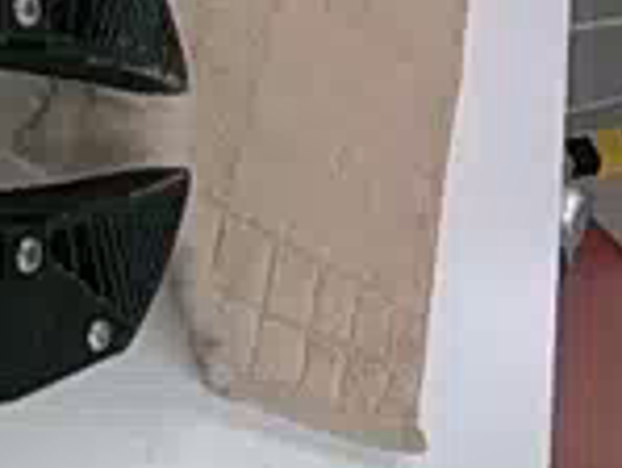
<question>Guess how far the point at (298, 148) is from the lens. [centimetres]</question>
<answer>41.2 cm</answer>
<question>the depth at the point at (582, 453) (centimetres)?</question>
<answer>262.7 cm</answer>
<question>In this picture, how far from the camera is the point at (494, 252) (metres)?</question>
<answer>0.546 m</answer>
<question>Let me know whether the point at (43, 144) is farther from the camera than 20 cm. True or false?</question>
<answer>true</answer>
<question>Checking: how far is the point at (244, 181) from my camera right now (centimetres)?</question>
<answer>38.4 cm</answer>
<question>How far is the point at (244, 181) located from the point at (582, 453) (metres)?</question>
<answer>2.478 m</answer>
